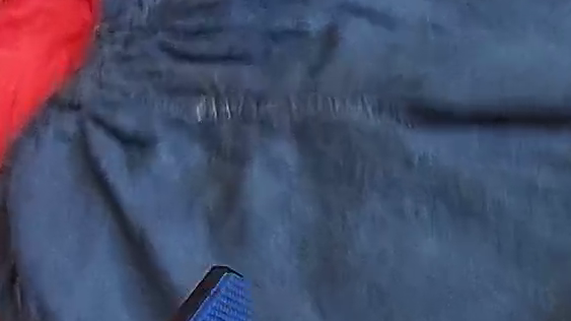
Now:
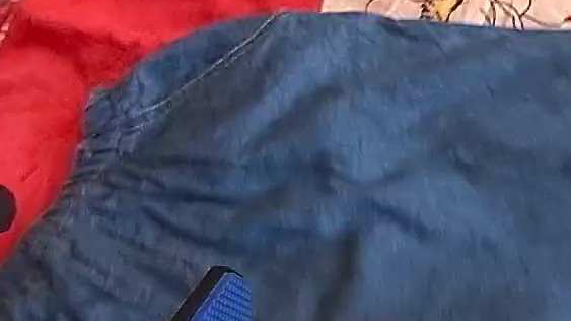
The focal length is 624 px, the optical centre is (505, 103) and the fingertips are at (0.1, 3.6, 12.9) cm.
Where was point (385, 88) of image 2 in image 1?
out of view
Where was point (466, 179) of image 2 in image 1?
out of view
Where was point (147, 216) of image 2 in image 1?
[164, 51]
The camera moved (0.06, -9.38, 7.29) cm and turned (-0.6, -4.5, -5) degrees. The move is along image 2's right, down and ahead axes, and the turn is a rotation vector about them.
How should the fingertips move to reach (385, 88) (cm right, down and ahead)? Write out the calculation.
In image 1: out of view, so can't triangulate
Depth: about 26.5 cm
Right of the camera = (x - centre x) * depth / focal length = (385 - 505) * 26.5 / 624 = -5.1 cm
Down from the camera = (y - centre y) * depth / focal length = (88 - 103) * 26.5 / 624 = -0.6 cm
Offset = (right, down, depth) - fingertips = (-5.1, -0.6, 26.5) - (0.1, 3.6, 12.9) = (-5.2, -4.2, 13.6) cm
Between the fingers? no
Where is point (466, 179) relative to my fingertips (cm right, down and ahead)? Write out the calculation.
In image 1: out of view, so can't triangulate
Depth: about 24.2 cm
Right of the camera = (x - centre x) * depth / focal length = (466 - 505) * 24.2 / 624 = -1.5 cm
Down from the camera = (y - centre y) * depth / focal length = (179 - 103) * 24.2 / 624 = 2.9 cm
Offset = (right, down, depth) - fingertips = (-1.5, 2.9, 24.2) - (0.1, 3.6, 12.9) = (-1.6, -0.7, 11.3) cm
Between the fingers? no
